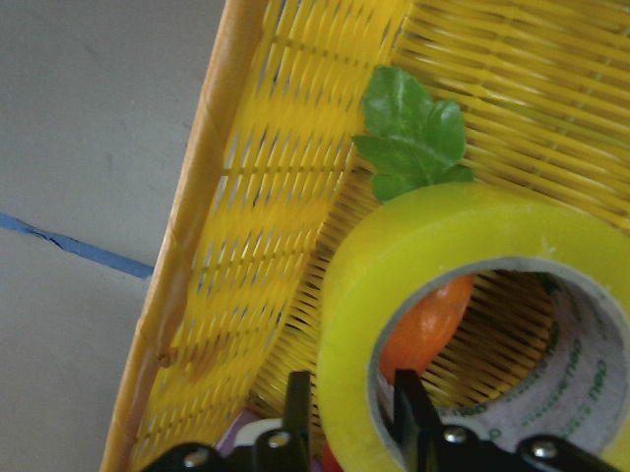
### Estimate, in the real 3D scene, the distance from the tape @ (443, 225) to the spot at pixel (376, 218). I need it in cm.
3.5cm.

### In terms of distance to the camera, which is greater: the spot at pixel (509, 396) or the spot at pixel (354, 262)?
The spot at pixel (509, 396).

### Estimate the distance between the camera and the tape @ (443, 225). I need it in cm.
12.2cm.

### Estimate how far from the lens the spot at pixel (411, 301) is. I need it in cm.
13.0cm.

